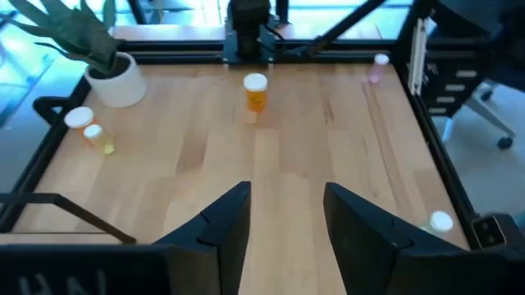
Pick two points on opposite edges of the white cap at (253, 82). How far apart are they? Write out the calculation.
True size ≈ 4.4 cm
Opposite edges: (244, 82), (267, 82)
Size in the image = 267 − 244 = 23 px
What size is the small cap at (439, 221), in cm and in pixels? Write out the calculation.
True size ≈ 2.7 cm
Opposite edges: (431, 221), (452, 221)
Size in the image = 452 − 431 = 21 px
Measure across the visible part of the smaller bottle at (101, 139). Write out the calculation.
True size ≈ 6.4 cm
Opposite edges: (88, 126), (113, 151)
Size in the image = √((113 − 88)² + (151 − 126)²) = 35 px
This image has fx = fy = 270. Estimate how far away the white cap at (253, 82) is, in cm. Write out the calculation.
Distance from the camera = focal length × true size / size in the image = 270 × 4.4 / 23 = 51.7 cm
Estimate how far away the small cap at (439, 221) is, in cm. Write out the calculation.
Distance from the camera = focal length × true size / size in the image = 270 × 2.7 / 21 = 34.7 cm
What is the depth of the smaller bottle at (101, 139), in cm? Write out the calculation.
Distance from the camera = focal length × true size / size in the image = 270 × 6.4 / 35 = 49.4 cm
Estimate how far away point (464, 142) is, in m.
1.520
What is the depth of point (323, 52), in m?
0.654
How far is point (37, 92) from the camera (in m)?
1.821
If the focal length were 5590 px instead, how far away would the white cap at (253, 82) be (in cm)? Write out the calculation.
Distance from the camera = focal length × true size / size in the image = 5590 × 4.4 / 23 = 1069.4 cm
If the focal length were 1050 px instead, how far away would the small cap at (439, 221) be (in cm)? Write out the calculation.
Distance from the camera = focal length × true size / size in the image = 1050 × 2.7 / 21 = 135.0 cm
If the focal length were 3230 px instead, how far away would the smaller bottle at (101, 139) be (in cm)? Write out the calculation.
Distance from the camera = focal length × true size / size in the image = 3230 × 6.4 / 35 = 590.6 cm
